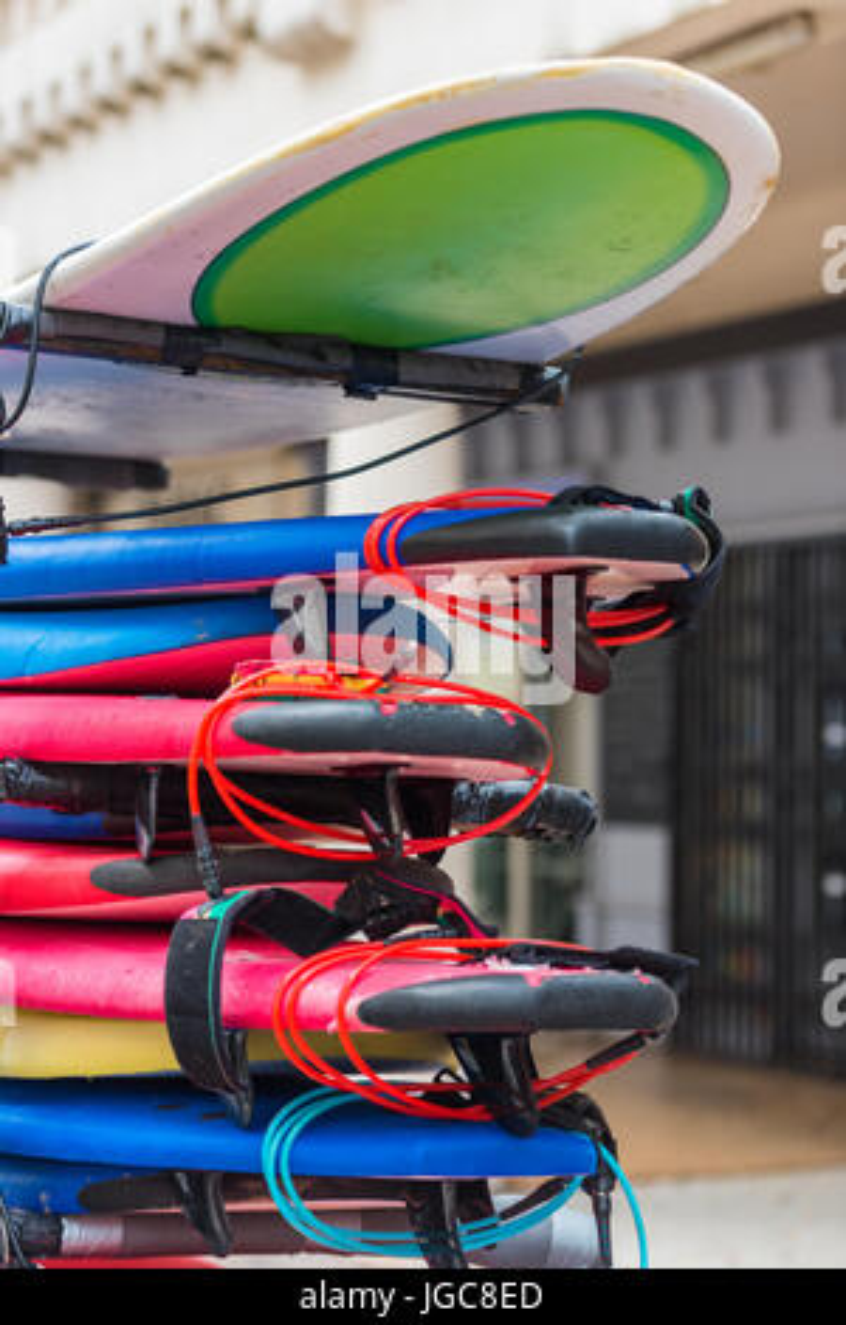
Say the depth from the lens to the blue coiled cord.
2.63 m.
